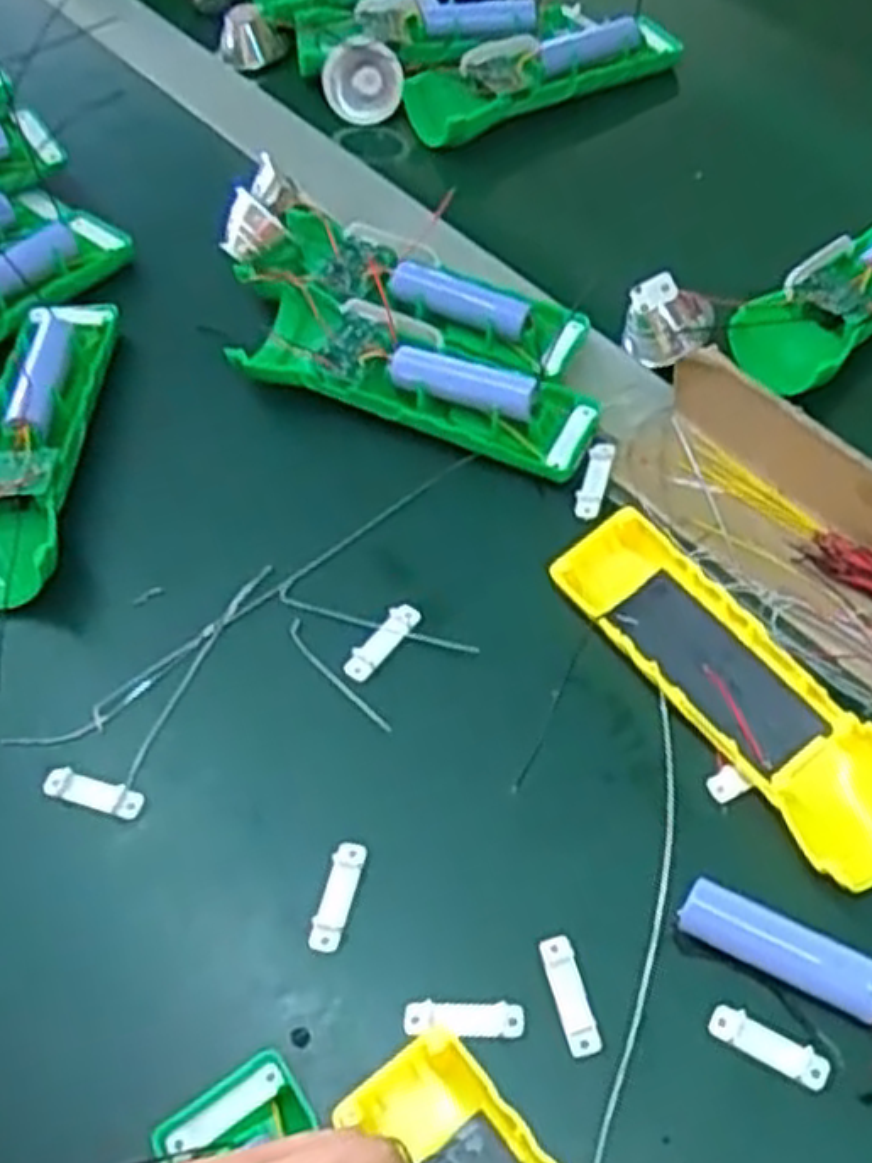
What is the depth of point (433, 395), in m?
0.517
